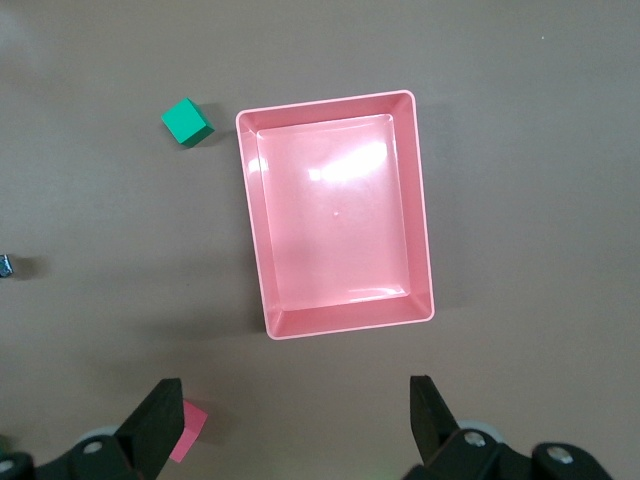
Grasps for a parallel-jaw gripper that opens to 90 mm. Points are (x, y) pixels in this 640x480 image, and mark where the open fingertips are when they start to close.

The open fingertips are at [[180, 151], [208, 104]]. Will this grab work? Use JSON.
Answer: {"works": true}

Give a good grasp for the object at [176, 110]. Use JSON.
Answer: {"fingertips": [[177, 100], [203, 147]]}

